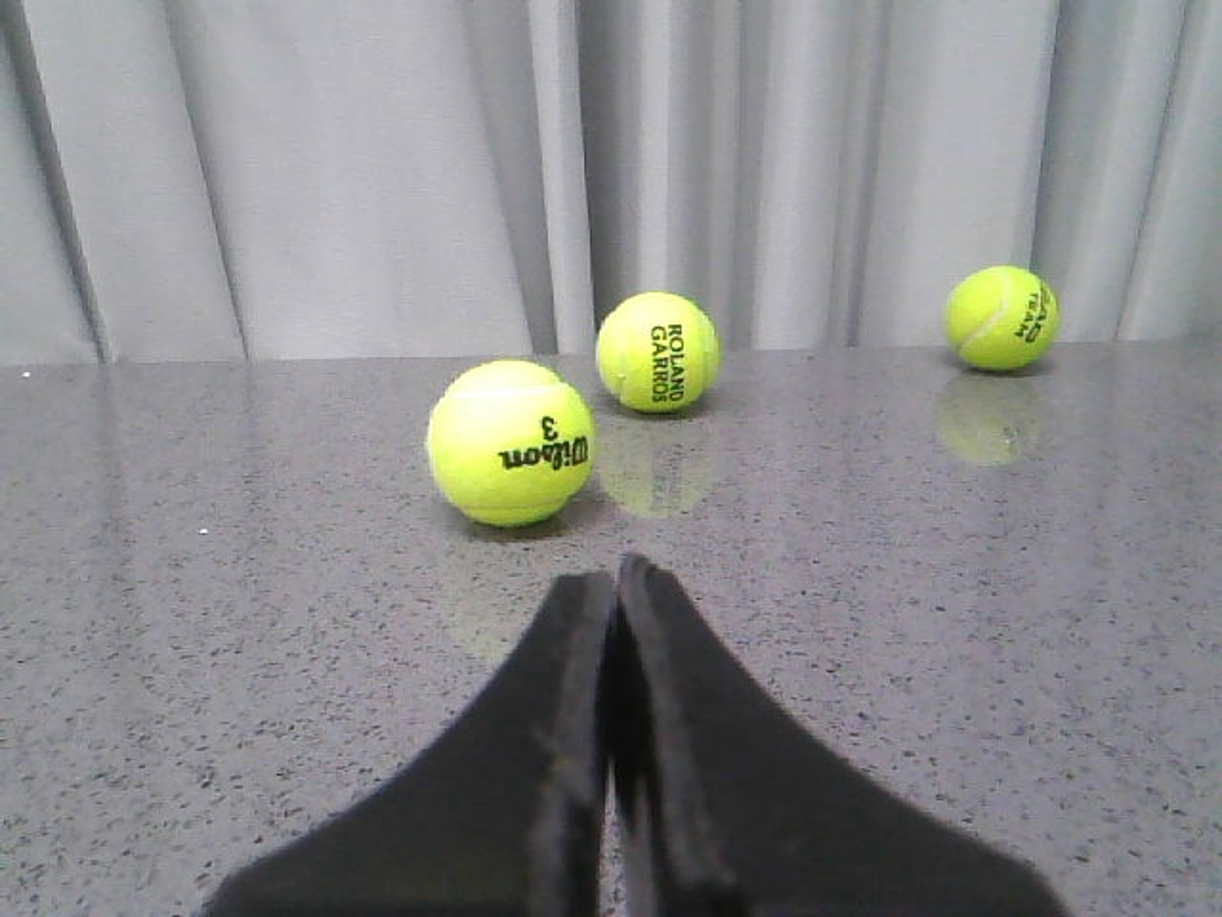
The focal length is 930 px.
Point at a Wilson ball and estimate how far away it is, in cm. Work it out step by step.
Location: (510, 428)
Edge pixels: (456, 508), (562, 379)
Size in pixels = √((562 − 456)² + (508 − 379)²) = 167 px
Real size ≈ 6.7 cm
Distance from the camera = focal length × real size ÷ size in pixels = 930 × 6.7 ÷ 167 = 37.3 cm
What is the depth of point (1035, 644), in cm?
30.6
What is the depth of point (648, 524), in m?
0.395
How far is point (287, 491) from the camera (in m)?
0.436
